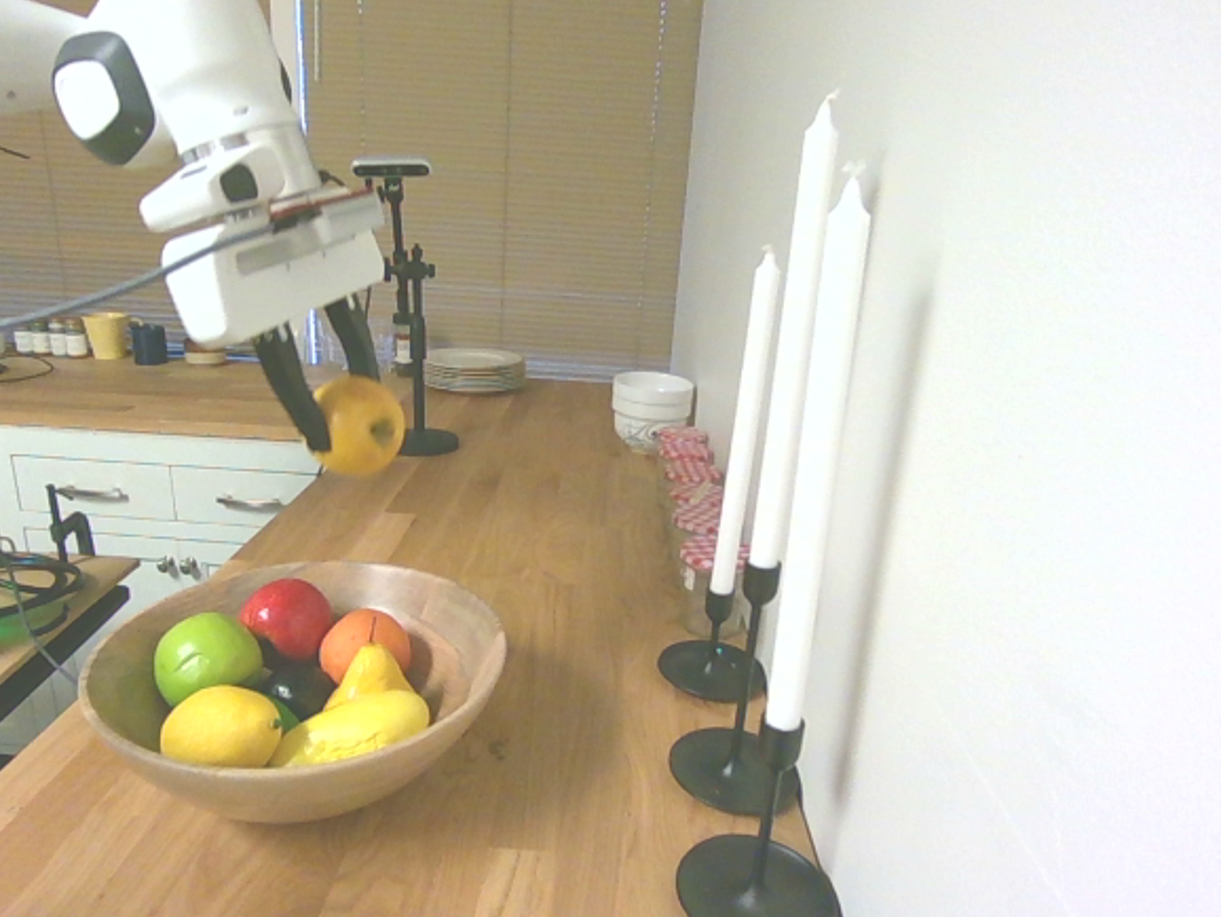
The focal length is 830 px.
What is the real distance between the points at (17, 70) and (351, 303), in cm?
34.9
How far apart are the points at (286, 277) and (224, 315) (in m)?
0.070
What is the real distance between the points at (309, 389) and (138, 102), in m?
0.218
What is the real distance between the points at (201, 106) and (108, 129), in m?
0.081
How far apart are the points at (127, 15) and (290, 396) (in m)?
0.263
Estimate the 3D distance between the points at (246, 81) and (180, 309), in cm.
15.7
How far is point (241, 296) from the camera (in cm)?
55.1
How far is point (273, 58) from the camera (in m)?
0.565
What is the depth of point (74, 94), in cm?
57.4
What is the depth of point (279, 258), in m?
0.586
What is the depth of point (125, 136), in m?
0.576
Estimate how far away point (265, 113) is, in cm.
55.4
